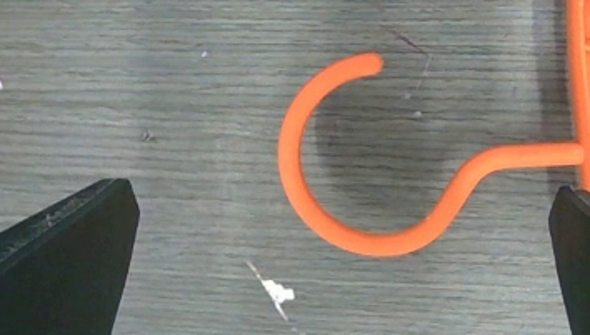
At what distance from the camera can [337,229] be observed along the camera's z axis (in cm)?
21.4

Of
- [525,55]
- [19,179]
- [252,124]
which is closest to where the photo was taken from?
[525,55]

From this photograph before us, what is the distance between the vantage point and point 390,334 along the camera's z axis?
0.241 metres

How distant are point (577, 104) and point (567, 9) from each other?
2.7 cm

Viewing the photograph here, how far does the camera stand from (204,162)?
246mm

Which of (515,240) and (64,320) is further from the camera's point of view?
(515,240)

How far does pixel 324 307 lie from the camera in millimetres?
245

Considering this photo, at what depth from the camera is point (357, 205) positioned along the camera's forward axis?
236 millimetres

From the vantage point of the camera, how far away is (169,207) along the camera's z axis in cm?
25.1

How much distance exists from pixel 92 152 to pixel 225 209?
0.051 m

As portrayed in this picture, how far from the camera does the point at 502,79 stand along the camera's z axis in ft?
0.718

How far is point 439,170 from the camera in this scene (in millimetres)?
228

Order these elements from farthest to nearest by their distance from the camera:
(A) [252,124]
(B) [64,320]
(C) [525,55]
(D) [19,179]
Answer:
1. (D) [19,179]
2. (A) [252,124]
3. (C) [525,55]
4. (B) [64,320]

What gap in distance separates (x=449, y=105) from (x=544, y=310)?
7.2 cm

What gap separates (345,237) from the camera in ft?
0.701

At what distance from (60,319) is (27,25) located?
160mm

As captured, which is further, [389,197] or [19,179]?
[19,179]

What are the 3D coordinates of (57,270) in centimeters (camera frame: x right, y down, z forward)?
(-3.7, 1.6, 11.7)

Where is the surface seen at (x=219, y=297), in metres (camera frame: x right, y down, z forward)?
(-0.025, 0.044, 0.253)

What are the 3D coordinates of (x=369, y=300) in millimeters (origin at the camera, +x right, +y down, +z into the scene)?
(25, 44, 241)

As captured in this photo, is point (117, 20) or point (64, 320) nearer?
point (64, 320)

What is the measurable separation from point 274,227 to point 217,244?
0.021 metres
